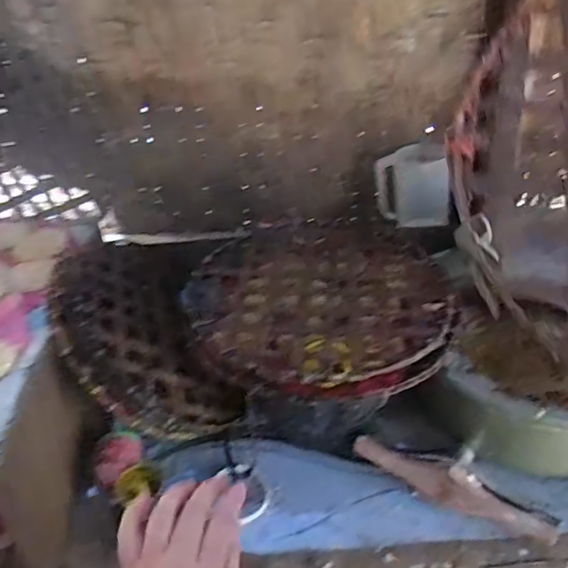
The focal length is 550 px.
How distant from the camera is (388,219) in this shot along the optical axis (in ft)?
3.76

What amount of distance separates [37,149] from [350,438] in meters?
0.83

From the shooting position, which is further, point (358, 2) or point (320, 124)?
point (320, 124)

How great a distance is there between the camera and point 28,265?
2.715ft

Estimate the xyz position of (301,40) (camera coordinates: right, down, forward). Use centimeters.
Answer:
(3.2, -44.4, 100.0)

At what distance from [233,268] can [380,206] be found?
1.397ft

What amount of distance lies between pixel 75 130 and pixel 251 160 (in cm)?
35.5

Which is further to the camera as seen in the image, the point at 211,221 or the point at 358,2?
the point at 211,221

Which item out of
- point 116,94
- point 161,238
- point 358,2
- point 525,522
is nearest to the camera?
point 525,522

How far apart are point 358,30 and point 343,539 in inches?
32.71

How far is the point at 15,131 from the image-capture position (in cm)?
109.2

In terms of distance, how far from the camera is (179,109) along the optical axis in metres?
1.08

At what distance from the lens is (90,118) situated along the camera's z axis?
3.552 ft

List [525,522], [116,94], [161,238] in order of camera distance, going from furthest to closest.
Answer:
1. [161,238]
2. [116,94]
3. [525,522]

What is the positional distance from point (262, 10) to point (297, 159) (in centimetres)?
28.5

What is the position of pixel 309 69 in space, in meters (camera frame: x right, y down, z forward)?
(0.047, -0.402, 1.033)

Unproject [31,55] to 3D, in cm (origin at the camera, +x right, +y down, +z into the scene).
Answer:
(-46.6, -42.2, 101.4)

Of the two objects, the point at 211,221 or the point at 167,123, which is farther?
the point at 211,221

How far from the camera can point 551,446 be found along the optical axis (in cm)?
80.2

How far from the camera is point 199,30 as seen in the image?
996mm

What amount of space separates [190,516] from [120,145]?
88.9 cm

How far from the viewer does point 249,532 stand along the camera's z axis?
0.74 metres

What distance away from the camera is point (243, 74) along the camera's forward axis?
3.432ft
